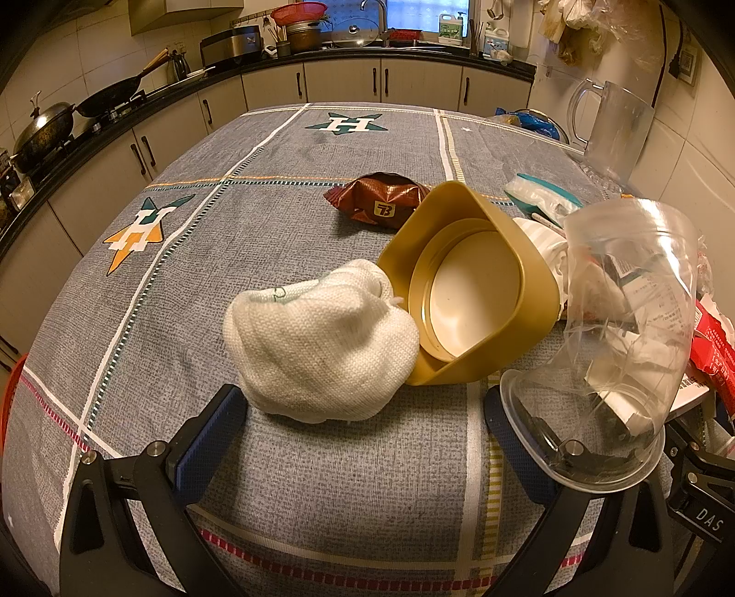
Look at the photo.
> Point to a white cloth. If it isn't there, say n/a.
<322, 342>
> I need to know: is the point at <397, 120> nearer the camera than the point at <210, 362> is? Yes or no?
no
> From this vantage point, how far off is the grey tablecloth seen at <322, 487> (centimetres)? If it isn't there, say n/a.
9.1 centimetres
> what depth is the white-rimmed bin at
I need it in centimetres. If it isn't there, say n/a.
n/a
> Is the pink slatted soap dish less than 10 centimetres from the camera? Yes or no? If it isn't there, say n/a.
n/a
